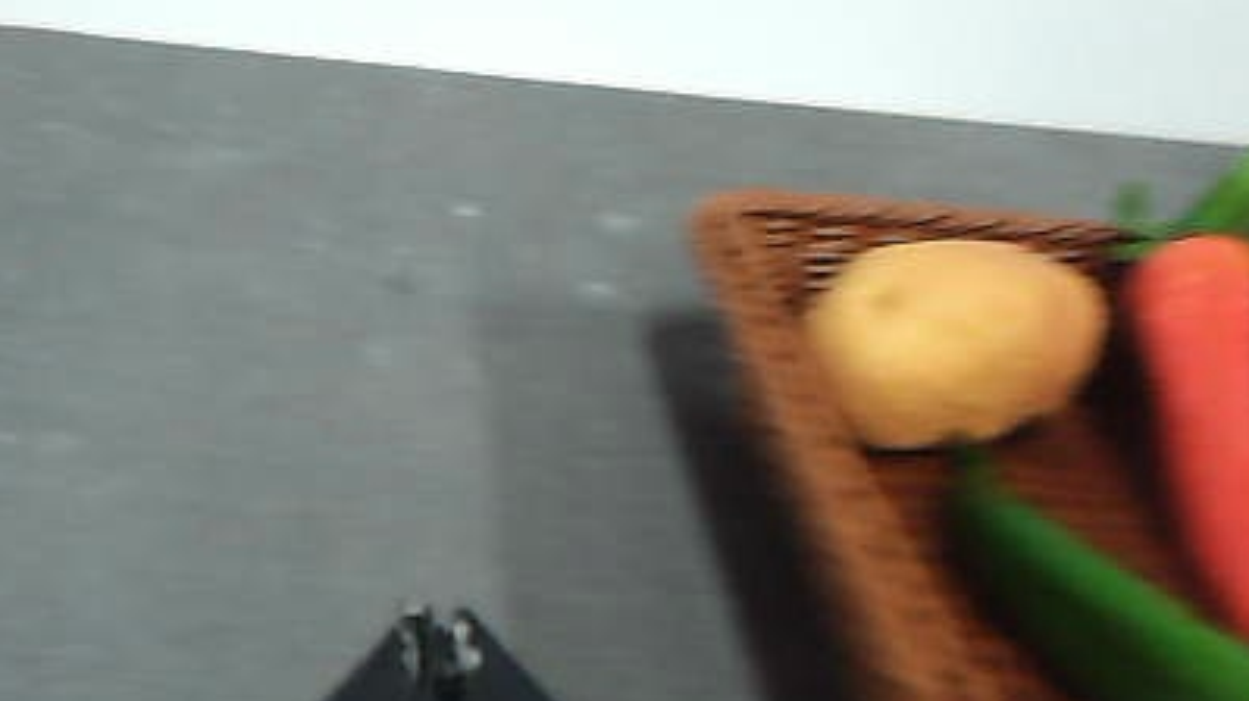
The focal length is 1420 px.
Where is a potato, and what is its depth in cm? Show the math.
Position in the image: (959, 339)
Edges: (946, 238), (967, 443)
Span in the image = sqrt((967 - 946)^2 + (443 - 238)^2) = 206 px
Actual span: about 6.2 cm
Depth = focal length * actual span / span in the image = 1420 * 6.2 / 206 = 42.7 cm
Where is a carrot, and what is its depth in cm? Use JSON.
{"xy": [1231, 424], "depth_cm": 39.2}
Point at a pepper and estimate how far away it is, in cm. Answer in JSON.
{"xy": [1166, 665], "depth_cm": 31.2}
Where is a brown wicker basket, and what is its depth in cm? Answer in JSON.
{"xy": [887, 555], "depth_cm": 28.8}
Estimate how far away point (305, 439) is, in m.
0.420
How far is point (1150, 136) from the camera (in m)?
0.803
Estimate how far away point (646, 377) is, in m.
0.479
